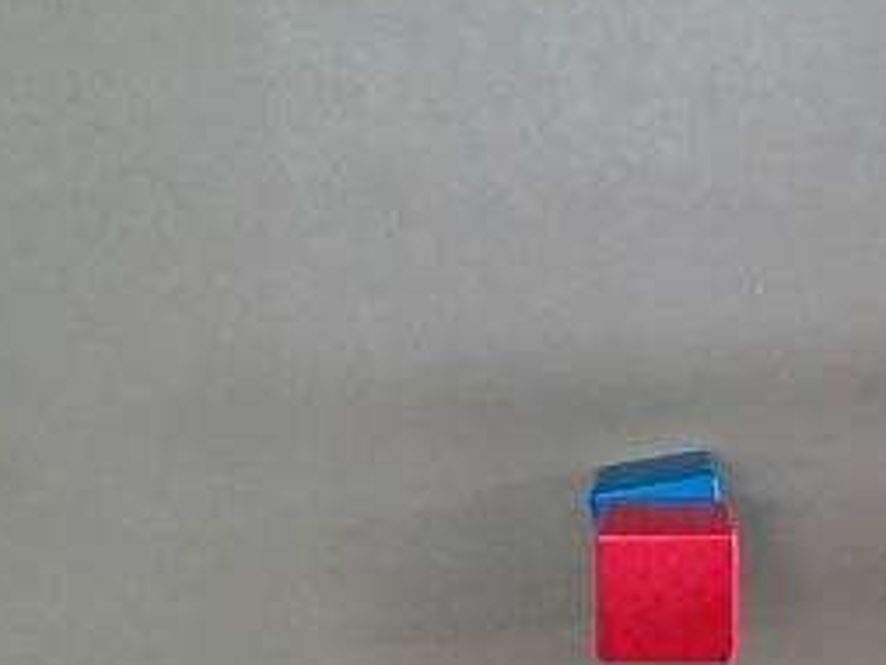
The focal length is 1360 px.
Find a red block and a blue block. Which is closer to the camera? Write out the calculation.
Red block: at (670, 568), depth ~ 47.1 cm
Blue block: at (684, 477), depth ~ 52.5 cm
Depths: 47.1 < 52.5
Closer to the camera: red block
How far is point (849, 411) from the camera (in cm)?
55.8
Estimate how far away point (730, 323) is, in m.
0.552
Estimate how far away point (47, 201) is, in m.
0.547
